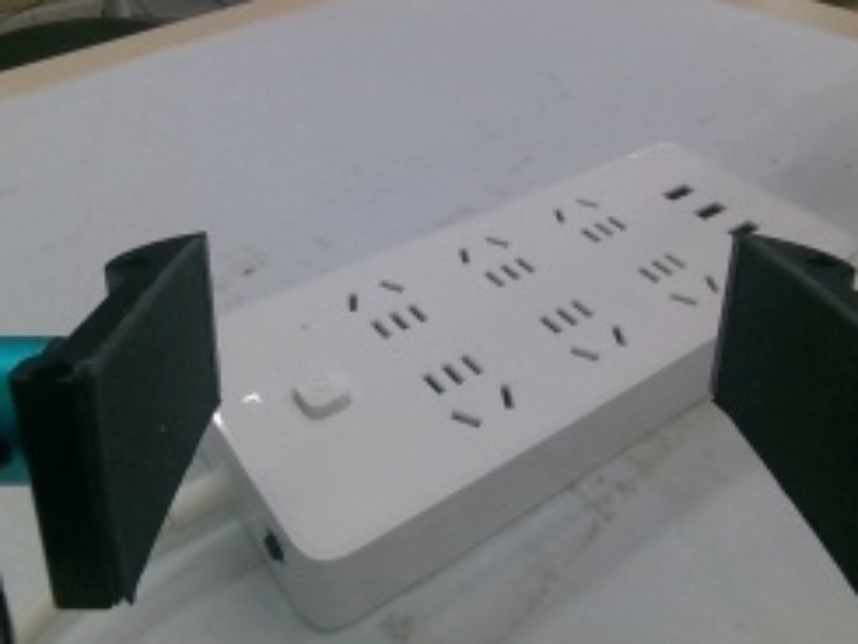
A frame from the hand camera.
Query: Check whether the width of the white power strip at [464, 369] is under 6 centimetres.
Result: no
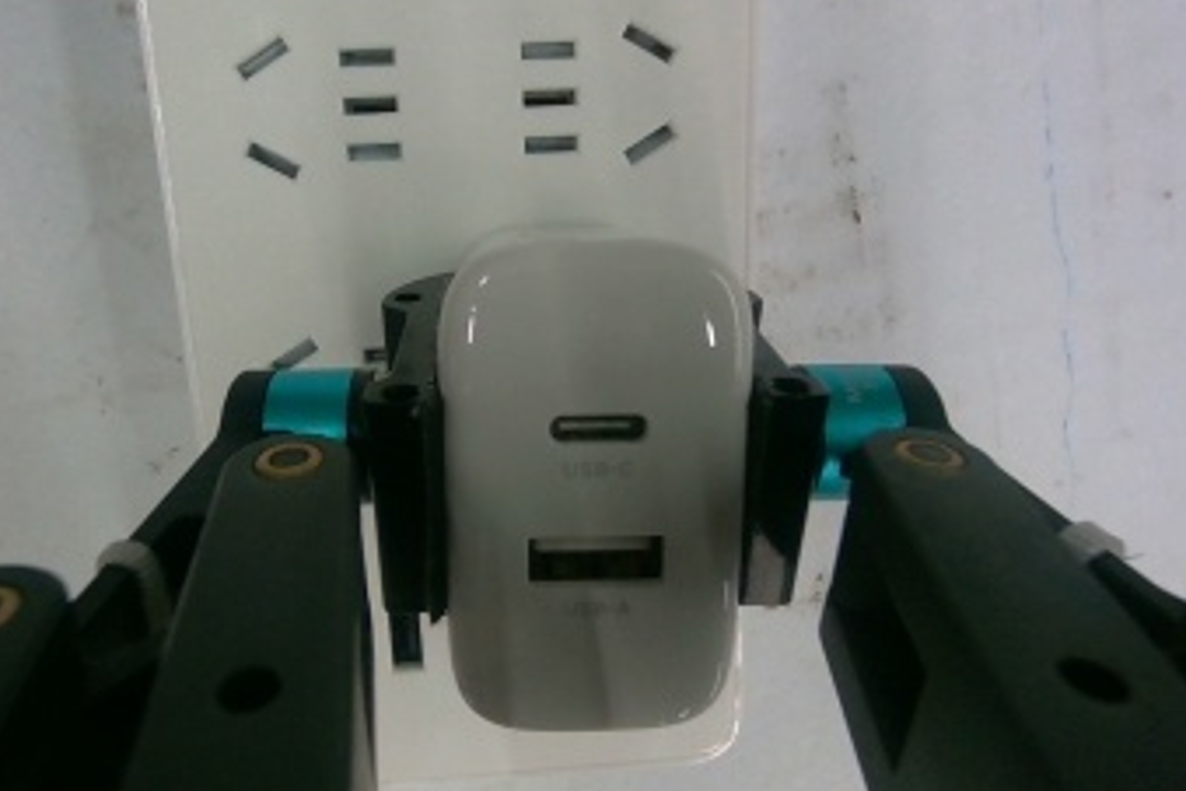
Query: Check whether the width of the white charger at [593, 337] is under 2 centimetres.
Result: no
